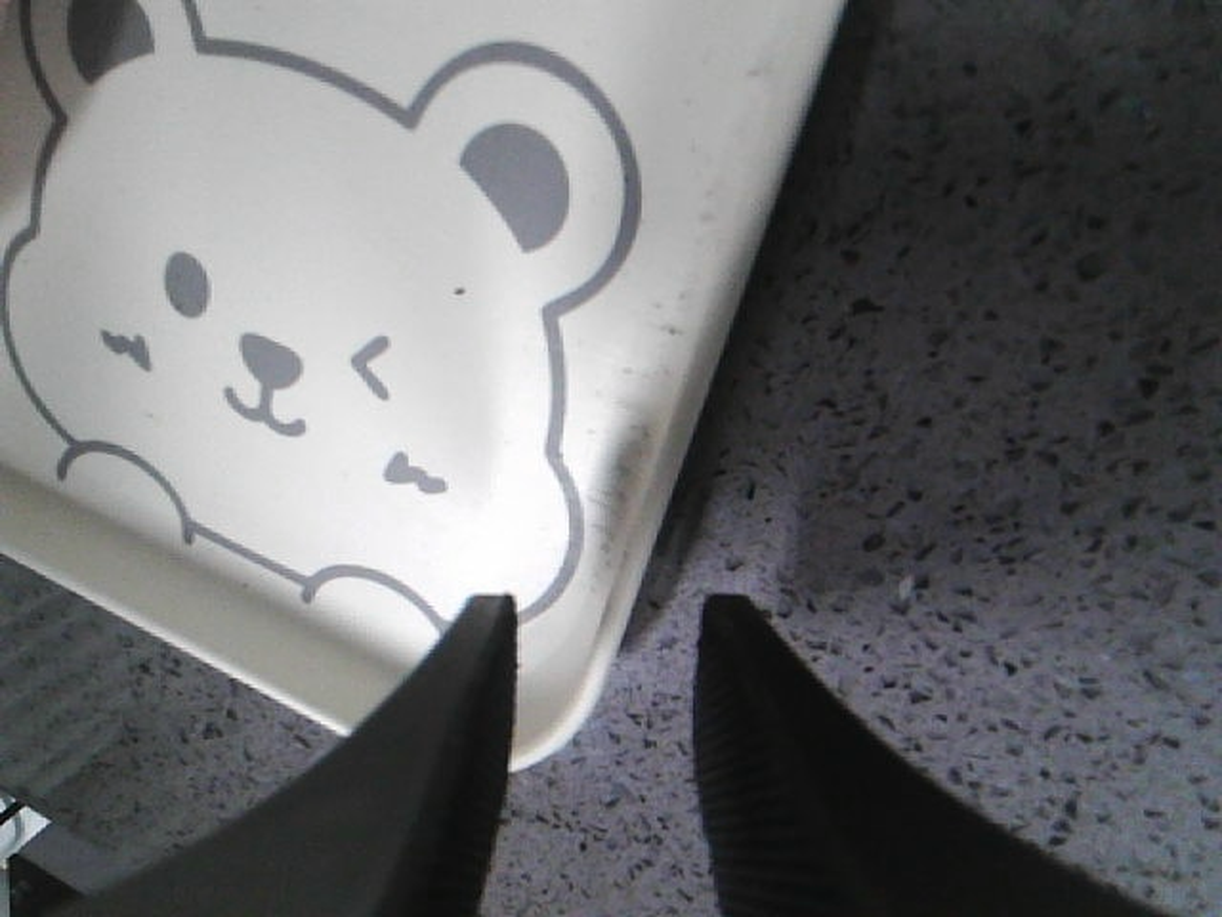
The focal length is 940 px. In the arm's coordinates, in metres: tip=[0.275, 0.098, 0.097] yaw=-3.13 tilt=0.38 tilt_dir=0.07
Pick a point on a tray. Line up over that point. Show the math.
Tray: at (371, 281)
Going straight down, the gripper lands at: (665, 584)
Gap right in the picture ~ -0.049 m
Gap up in the picture ~ 0.040 m
Picture right, in the arm's axes = (cos(yaw), sin(yaw)) = (cos(-3.13), sin(-3.13)) = (-1.000, -0.012)
Picture up, in the arm's axes = (-sin(yaw), cos(yaw)) = (0.012, -1.000)
Move = gap right * picture right + gap up * picture up = -0.049 * (-1.000, -0.012) + 0.040 * (0.012, -1.000) = (0.049, -0.039) m
New position = tip + move = (0.275, 0.098) + (0.049, -0.039) = (0.324, 0.059) m
Distance to move = sqrt(0.049**2 + (-0.039)**2) = 0.063 m
Lined up before moving (within 0.02 m)? 0.063 >= 0.02, so no
